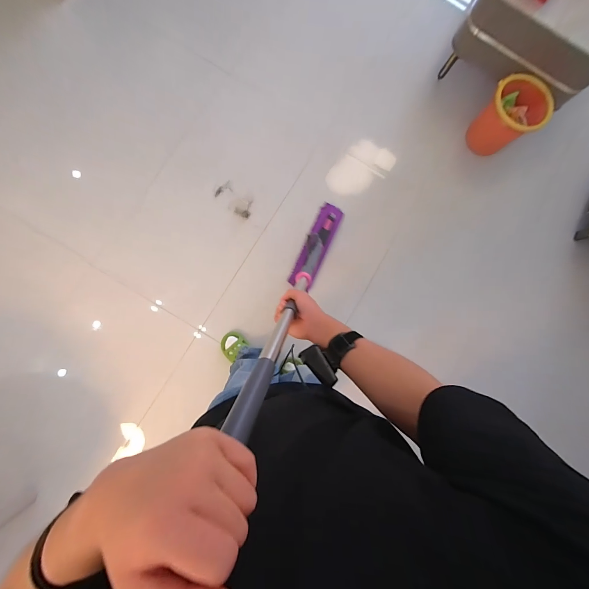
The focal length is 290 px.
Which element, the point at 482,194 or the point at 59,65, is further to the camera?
the point at 59,65

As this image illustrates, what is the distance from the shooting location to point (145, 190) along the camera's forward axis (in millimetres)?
2250

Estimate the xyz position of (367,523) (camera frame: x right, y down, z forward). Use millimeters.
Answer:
(98, 305, 382)

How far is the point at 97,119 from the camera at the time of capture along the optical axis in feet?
6.620

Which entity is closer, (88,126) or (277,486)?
(277,486)

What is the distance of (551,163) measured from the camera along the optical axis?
1.326 meters

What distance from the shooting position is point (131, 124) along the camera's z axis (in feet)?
6.947

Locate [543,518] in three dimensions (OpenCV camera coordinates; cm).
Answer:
(22.3, 20.1, 25.7)

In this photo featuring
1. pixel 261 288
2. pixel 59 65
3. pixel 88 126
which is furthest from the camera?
pixel 88 126

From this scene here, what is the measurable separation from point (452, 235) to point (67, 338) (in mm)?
2746

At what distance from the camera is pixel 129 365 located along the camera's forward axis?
2289 millimetres

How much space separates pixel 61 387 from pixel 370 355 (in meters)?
2.623

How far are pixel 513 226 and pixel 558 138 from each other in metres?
0.418

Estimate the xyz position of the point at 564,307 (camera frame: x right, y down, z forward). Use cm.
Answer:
(143.8, 6.7, 153.0)

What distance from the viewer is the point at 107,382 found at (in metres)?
2.299

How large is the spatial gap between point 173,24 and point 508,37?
1.933m

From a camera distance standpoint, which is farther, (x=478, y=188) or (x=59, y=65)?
(x=59, y=65)

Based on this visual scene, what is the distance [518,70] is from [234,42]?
1.918 m

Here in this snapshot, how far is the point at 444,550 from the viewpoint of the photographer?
0.323 metres

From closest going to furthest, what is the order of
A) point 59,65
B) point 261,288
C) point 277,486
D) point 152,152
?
point 277,486
point 261,288
point 59,65
point 152,152

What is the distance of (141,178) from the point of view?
2.270 m

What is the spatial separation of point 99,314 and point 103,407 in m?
0.769

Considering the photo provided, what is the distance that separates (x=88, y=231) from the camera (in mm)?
1898
